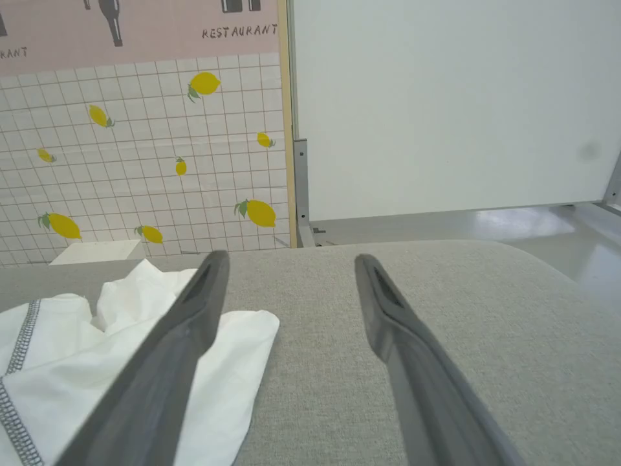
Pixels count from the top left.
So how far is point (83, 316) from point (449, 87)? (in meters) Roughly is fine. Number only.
1.12
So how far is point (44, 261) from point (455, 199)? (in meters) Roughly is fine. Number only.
1.42
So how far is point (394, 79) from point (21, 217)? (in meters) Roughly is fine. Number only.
1.21
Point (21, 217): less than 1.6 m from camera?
yes
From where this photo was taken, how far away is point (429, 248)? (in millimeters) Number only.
450
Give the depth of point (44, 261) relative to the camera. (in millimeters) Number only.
939
